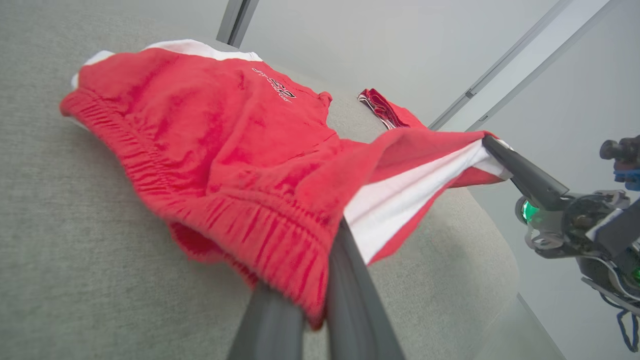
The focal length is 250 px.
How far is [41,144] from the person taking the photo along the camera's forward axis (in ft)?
0.437

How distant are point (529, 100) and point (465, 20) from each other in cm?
55.4

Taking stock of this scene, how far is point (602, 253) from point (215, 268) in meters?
0.290

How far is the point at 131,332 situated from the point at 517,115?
1.488 metres

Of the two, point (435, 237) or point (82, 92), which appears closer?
point (82, 92)

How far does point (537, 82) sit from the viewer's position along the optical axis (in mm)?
1067

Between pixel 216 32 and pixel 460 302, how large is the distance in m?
0.735

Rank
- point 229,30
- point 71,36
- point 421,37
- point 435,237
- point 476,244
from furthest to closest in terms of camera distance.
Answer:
1. point 421,37
2. point 229,30
3. point 476,244
4. point 435,237
5. point 71,36

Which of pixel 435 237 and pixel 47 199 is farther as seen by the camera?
pixel 435 237

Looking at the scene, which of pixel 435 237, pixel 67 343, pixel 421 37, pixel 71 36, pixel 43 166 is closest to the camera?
pixel 67 343

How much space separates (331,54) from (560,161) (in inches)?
43.37

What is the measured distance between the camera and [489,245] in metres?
0.413

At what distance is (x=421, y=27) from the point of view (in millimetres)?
796

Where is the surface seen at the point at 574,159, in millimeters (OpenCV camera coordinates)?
(1079, -88, 1017)

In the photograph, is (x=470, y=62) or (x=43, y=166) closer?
(x=43, y=166)

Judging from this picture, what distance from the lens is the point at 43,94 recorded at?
0.149 m

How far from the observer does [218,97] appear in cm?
20.2

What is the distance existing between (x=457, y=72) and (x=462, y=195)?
2.568ft

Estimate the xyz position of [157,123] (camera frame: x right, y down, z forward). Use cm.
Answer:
(-9.9, -3.5, 15.1)

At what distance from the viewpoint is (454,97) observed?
1149 millimetres

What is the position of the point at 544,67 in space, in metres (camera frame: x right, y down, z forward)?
(0.986, -0.495, 1.047)

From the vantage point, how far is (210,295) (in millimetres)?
143

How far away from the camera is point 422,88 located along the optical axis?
1031 mm
